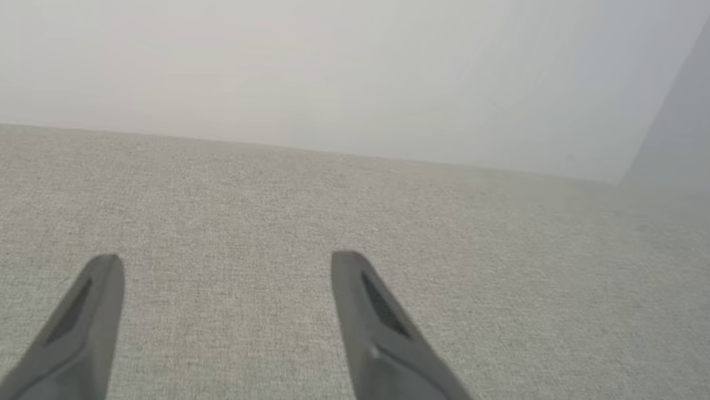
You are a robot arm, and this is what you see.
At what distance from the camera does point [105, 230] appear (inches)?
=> Point [105, 230] sits about 12.6 inches away.
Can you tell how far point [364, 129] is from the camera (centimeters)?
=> It's about 75.4 centimeters away.
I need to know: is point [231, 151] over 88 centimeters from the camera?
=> no
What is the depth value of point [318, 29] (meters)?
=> I'd estimate 0.663 meters.
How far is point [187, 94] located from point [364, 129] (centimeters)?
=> 25.1 centimeters or so.
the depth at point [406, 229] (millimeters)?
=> Roughly 401 millimeters.
